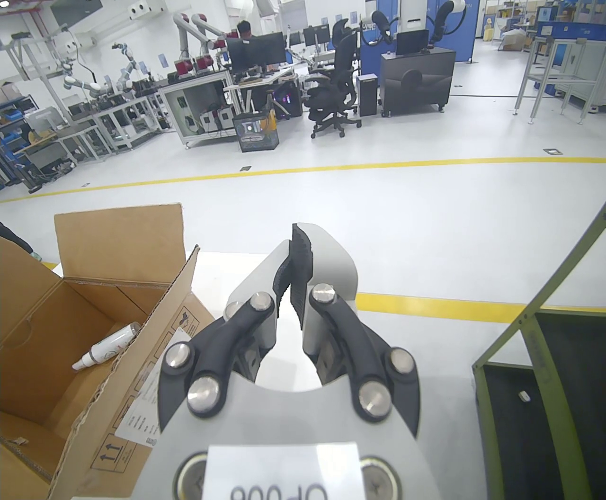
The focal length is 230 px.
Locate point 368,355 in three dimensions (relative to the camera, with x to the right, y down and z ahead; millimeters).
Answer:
(23, 33, 66)

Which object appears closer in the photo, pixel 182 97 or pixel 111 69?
pixel 182 97

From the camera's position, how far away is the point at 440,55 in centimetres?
198.8

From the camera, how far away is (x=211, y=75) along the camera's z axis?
2817 millimetres

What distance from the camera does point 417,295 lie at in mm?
983

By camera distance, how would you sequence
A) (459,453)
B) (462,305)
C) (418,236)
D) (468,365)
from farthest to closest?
(418,236)
(462,305)
(468,365)
(459,453)

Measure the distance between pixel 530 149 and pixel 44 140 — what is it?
6.40m

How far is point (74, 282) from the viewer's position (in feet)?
1.24

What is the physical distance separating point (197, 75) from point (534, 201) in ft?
12.23

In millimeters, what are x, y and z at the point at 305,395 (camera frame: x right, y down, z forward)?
(4, 40, 59)

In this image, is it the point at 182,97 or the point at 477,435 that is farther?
the point at 182,97

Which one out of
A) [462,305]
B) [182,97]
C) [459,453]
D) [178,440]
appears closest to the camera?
[178,440]

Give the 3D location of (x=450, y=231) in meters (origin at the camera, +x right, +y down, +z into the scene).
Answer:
(0.856, -0.064, 1.179)

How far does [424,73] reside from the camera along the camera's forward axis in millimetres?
2104

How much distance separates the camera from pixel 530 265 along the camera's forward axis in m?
0.92

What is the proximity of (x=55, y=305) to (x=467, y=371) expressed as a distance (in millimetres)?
1087

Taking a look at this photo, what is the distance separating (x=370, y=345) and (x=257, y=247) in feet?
4.77

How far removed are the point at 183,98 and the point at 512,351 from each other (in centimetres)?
414.3

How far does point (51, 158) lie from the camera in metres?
3.87

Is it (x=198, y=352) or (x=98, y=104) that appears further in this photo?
(x=98, y=104)

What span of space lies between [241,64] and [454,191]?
2522mm

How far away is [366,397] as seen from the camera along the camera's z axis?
5.6 cm

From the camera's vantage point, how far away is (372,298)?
3.342 feet
